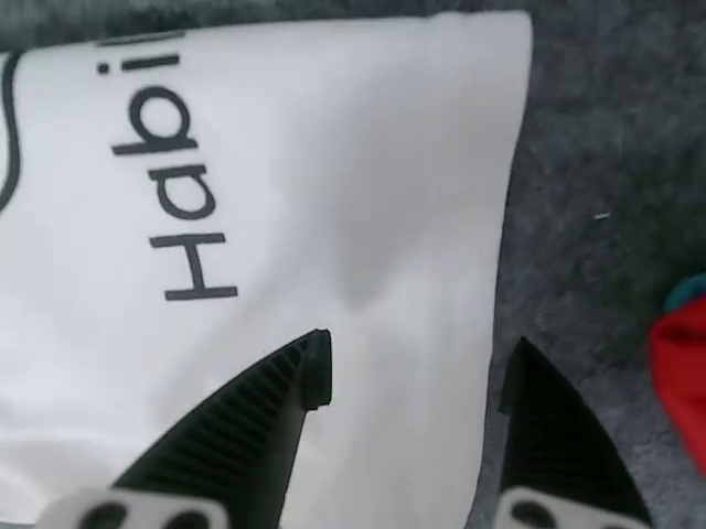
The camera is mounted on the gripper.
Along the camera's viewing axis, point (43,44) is 0.117 metres out.
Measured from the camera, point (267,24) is 0.110 metres away.
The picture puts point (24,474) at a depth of 0.190 metres.
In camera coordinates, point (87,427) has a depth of 0.173 metres.
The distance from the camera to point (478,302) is 0.138 metres.
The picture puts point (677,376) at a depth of 0.119 metres.
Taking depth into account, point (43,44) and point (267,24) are 0.055 metres apart.
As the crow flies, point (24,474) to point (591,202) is 0.220 metres.
